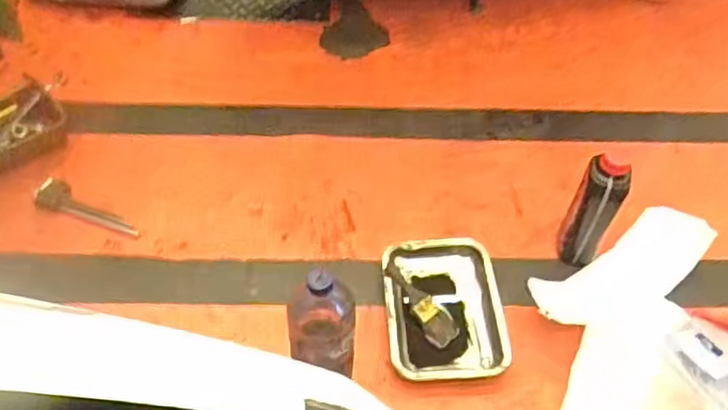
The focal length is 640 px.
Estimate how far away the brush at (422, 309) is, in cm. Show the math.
Edges: (390, 260), (447, 346)
Physical span across the line of sight: about 17.3 cm
Apparent span = sqrt((447 - 390)^2 + (346 - 260)^2) = 103 px
Depth = focal length * physical span / apparent span = 640 * 17.3 / 103 = 107.5 cm
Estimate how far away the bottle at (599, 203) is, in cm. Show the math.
Edges: (615, 161), (570, 266)
Physical span across the line of sight: about 19.7 cm
Apparent span = sqrt((615 - 570)^2 + (266 - 161)^2) = 114 px
Depth = focal length * physical span / apparent span = 640 * 19.7 / 114 = 110.6 cm
